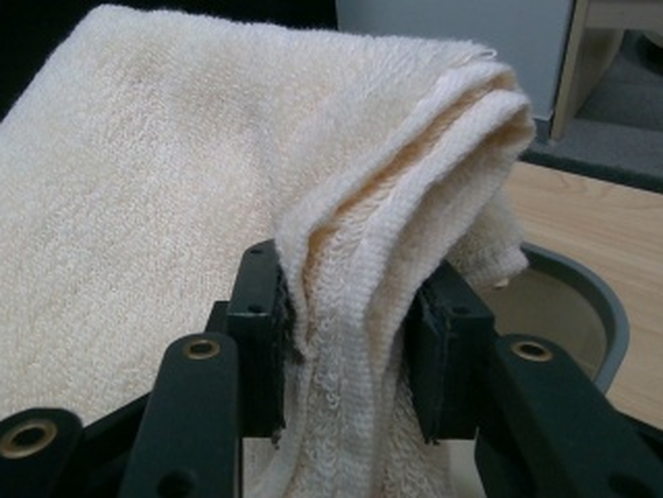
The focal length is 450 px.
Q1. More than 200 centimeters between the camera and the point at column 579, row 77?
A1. No.

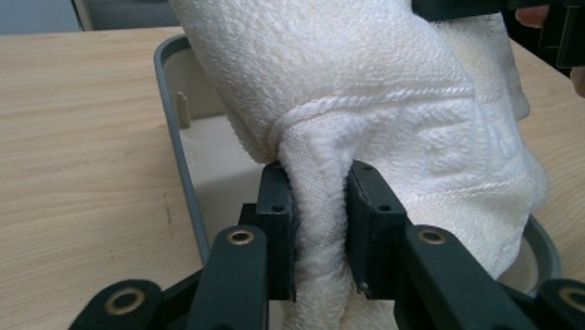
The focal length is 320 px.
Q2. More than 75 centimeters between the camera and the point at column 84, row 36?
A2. No.

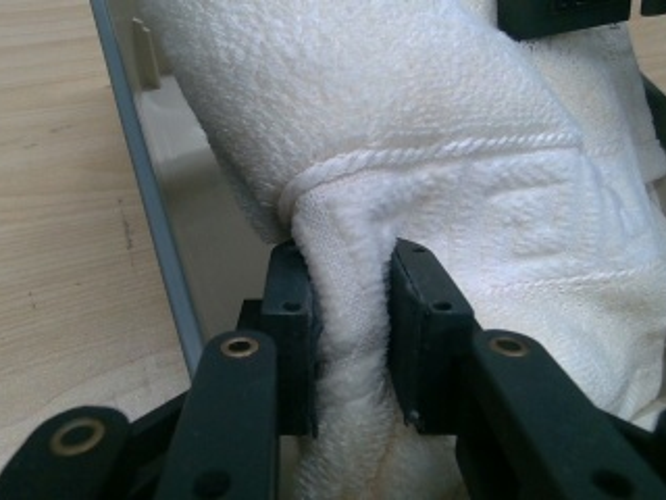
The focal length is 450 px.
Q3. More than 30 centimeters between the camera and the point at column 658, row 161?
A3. No.

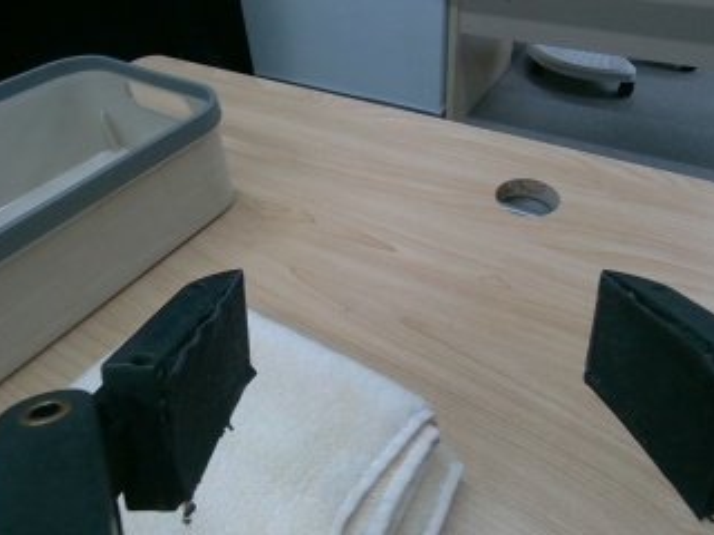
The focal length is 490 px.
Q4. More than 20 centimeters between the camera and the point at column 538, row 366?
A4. Yes.

